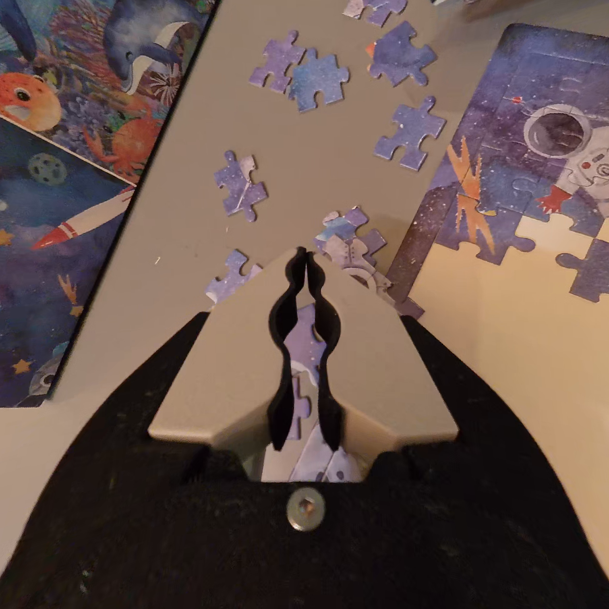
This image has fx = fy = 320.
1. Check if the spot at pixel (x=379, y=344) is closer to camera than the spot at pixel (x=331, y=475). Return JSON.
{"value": true}
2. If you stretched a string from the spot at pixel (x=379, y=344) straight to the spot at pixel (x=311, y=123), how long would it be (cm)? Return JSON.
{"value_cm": 15.6}
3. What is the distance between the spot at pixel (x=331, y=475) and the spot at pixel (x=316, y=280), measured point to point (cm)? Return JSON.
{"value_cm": 10.0}
